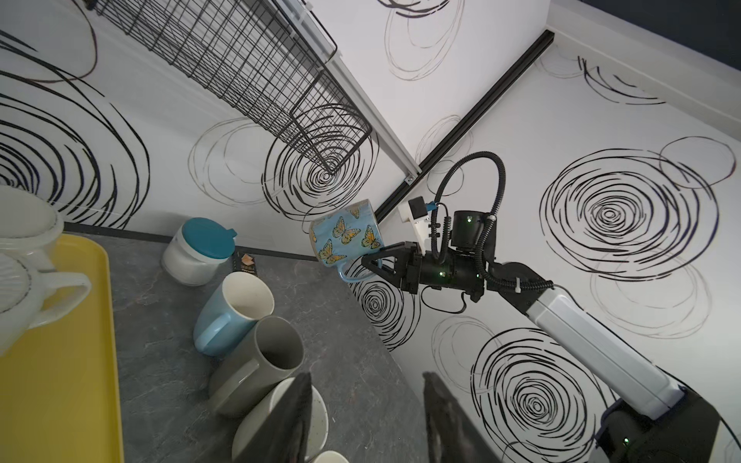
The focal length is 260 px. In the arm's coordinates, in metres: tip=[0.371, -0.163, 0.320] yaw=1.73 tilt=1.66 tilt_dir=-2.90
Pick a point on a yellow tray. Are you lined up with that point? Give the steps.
Yellow tray: pixel (78, 426)
Spot straight below the gripper: below the image
Offset right in the image ~ -0.091 m
Offset up in the image ~ 0.109 m
Image right, in the arm's axes = (cos(yaw), sin(yaw)) = (cos(1.73), sin(1.73)) = (-0.159, 0.987)
Image up, in the arm's axes = (-sin(yaw), cos(yaw)) = (-0.987, -0.159)
Move = offset right * image right + offset up * image up = -0.091 * (-0.159, 0.987) + 0.109 * (-0.987, -0.159) = (-0.093, -0.107) m
New position = tip + move = (0.371, -0.163) + (-0.093, -0.107) = (0.278, -0.270) m
Length of the move = sqrt((-0.093)**2 + (-0.107)**2) = 0.142 m
Lined up (within 0.02 m)? 0.142 >= 0.02, so no
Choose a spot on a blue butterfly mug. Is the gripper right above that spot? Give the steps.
Blue butterfly mug: pixel (343, 234)
Spot straight below the gripper: below the image
Offset right in the image ~ 0.015 m
Offset up in the image ~ 0.329 m
Image right, in the arm's axes = (cos(yaw), sin(yaw)) = (cos(1.73), sin(1.73)) = (-0.159, 0.987)
Image up, in the arm's axes = (-sin(yaw), cos(yaw)) = (-0.987, -0.159)
Move = offset right * image right + offset up * image up = 0.015 * (-0.159, 0.987) + 0.329 * (-0.987, -0.159) = (-0.327, -0.038) m
New position = tip + move = (0.371, -0.163) + (-0.327, -0.038) = (0.044, -0.201) m
Length of the move = sqrt((-0.327)**2 + (-0.038)**2) = 0.329 m
Lined up (within 0.02 m)? 0.329 >= 0.02, so no
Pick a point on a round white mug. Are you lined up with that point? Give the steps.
Round white mug: pixel (317, 433)
Spot straight below the gripper: below the image
Offset right in the image ~ 0.131 m
Offset up in the image ~ 0.166 m
Image right, in the arm's axes = (cos(yaw), sin(yaw)) = (cos(1.73), sin(1.73)) = (-0.159, 0.987)
Image up, in the arm's axes = (-sin(yaw), cos(yaw)) = (-0.987, -0.159)
Move = offset right * image right + offset up * image up = 0.131 * (-0.159, 0.987) + 0.166 * (-0.987, -0.159) = (-0.185, 0.103) m
New position = tip + move = (0.371, -0.163) + (-0.185, 0.103) = (0.186, -0.060) m
Length of the move = sqrt((-0.185)**2 + 0.103**2) = 0.212 m
Lined up (within 0.02 m)? 0.212 >= 0.02, so no
